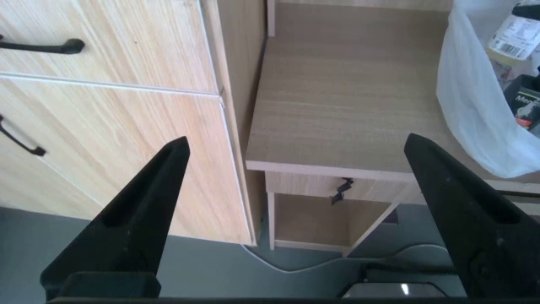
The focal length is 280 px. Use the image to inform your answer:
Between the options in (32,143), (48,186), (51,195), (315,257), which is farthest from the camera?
(315,257)

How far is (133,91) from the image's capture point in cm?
38.7

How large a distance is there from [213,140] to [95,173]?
13.94 inches

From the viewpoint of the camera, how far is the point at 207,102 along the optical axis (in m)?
0.39

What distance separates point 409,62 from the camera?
57.7 cm

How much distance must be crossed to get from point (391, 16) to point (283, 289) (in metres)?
0.89

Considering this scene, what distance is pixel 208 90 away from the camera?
36.8 centimetres

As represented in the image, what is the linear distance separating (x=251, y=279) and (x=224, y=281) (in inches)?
3.91

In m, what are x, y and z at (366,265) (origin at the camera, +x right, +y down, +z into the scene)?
(0.364, 0.391, 1.041)

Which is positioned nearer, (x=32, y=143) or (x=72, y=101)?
(x=72, y=101)

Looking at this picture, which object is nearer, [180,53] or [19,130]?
[180,53]

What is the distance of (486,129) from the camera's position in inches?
15.40

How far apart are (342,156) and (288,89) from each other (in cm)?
16.8

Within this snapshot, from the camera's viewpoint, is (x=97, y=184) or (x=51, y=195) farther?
(x=51, y=195)

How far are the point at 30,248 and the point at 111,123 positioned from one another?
3.301 ft

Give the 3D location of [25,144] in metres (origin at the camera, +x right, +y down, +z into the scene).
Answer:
(-0.486, -0.029, 0.573)

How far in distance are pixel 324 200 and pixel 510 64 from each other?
0.68 meters

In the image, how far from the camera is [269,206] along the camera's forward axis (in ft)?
2.25

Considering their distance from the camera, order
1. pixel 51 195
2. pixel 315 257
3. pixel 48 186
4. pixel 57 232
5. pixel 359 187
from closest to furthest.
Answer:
pixel 359 187 → pixel 48 186 → pixel 51 195 → pixel 315 257 → pixel 57 232

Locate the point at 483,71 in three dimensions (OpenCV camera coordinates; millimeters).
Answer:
(305, -124, 395)

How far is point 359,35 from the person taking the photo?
0.62 metres

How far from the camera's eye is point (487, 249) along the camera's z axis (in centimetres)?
8.1

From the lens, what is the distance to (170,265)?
1.05 metres
